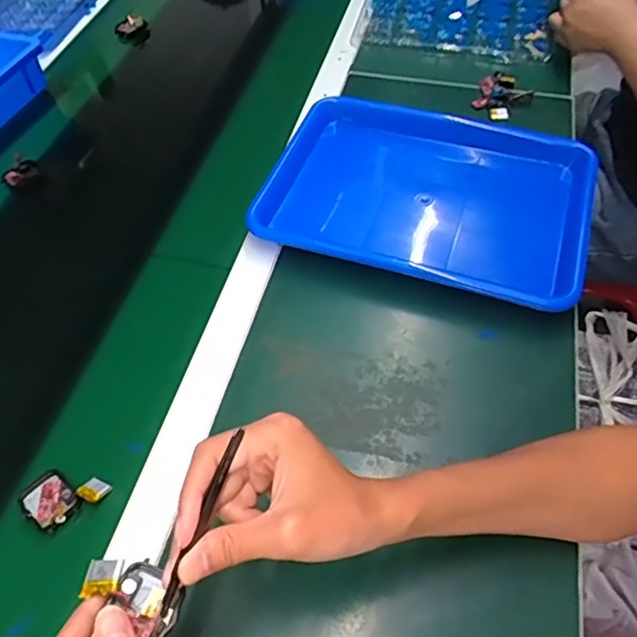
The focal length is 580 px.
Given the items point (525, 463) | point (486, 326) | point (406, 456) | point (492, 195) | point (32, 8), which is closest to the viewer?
point (525, 463)

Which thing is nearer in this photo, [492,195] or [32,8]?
[492,195]

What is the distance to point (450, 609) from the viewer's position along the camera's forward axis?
406 millimetres

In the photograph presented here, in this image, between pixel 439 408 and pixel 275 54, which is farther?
pixel 275 54

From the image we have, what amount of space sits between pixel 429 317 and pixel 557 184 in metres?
0.245

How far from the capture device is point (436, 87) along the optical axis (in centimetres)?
78.5

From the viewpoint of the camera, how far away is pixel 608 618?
675 mm

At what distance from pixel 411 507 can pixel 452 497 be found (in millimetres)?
28

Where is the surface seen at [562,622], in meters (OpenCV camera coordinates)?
(0.165, 0.206, 0.396)

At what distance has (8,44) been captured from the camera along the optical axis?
818 mm

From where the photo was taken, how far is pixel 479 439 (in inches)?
18.89

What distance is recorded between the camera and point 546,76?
77.0 centimetres

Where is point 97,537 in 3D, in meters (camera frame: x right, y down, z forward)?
(-0.170, 0.168, 0.444)

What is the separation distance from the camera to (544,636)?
0.393 metres

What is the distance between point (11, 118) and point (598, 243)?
0.856 meters

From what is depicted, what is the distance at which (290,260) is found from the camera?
1.916ft

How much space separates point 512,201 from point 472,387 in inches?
9.83

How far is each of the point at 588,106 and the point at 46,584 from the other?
1072 mm

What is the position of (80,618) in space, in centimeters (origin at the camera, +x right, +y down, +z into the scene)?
(-12.5, 15.7, 30.3)

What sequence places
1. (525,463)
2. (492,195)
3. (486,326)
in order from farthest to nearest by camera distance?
(492,195) → (486,326) → (525,463)

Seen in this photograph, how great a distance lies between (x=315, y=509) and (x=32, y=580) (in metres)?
0.247

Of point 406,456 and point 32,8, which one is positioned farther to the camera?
point 32,8

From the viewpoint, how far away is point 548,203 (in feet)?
2.125
